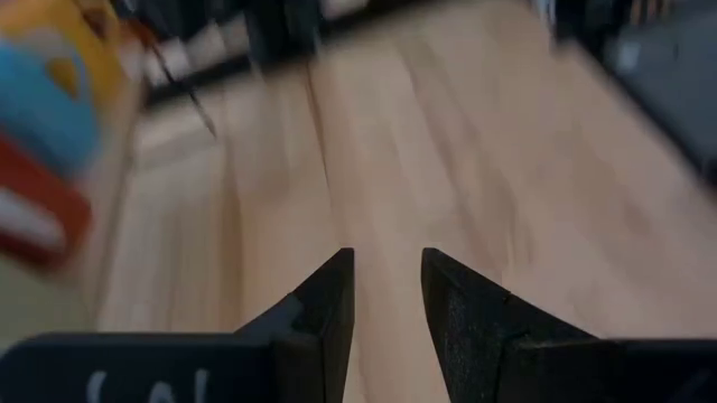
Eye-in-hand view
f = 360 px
Q1. Distance of point 100,85 from the lens? Measure in m. No need to be exact.
A1. 0.37 m

Q2. Point 478,231 or point 481,48: which one is farther away from the camera?
A2. Point 481,48

Q3. please estimate depth for point 683,230
Measure in m. No need to be exact.
A3. 0.30 m

